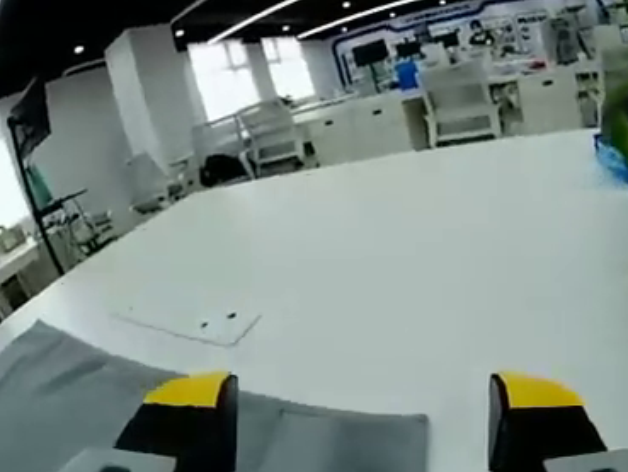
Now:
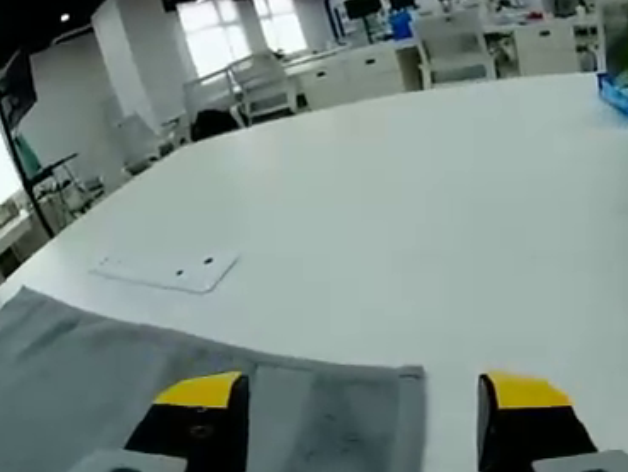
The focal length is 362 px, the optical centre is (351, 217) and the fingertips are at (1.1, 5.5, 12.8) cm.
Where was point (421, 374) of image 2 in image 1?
[426, 421]
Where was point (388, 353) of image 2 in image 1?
[397, 404]
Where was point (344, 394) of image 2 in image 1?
[359, 436]
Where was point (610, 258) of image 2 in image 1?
[593, 316]
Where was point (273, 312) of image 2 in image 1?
[295, 366]
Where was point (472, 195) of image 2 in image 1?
[473, 260]
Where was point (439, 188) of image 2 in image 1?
[444, 254]
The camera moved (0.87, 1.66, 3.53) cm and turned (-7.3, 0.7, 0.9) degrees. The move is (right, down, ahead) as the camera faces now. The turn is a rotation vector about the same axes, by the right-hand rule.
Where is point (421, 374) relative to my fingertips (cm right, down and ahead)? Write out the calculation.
Match in image 1: (426, 421)
Lens distortion: too large to triangulate
Depth by eye ~ 16.8 cm
Right of the camera ~ 3.5 cm
Down from the camera ~ 7.9 cm
Offset = (right, down, depth) - fingertips = (3.5, 7.9, 16.8) - (1.1, 5.5, 12.8) = (2.4, 2.4, 4.0) cm
Between the fingers? no
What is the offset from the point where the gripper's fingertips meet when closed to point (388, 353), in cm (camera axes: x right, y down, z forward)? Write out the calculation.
Match in image 1: (397, 404)
Lens distortion: too large to triangulate
Depth by eye ~ 18.6 cm
Right of the camera ~ 2.0 cm
Down from the camera ~ 7.4 cm
Offset = (right, down, depth) - fingertips = (2.0, 7.4, 18.6) - (1.1, 5.5, 12.8) = (0.9, 1.9, 5.8) cm
Between the fingers? no
